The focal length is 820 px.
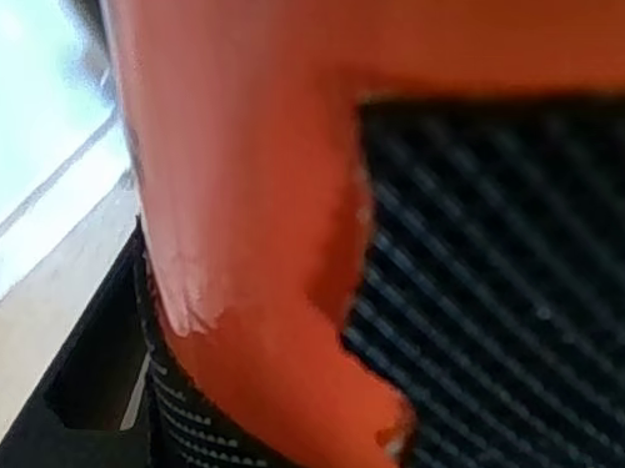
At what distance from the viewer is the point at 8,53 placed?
0.51m

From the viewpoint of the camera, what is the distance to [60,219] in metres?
0.60

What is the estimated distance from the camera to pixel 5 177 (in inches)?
21.78

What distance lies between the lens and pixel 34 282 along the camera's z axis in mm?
602

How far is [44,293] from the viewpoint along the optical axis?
1.956ft
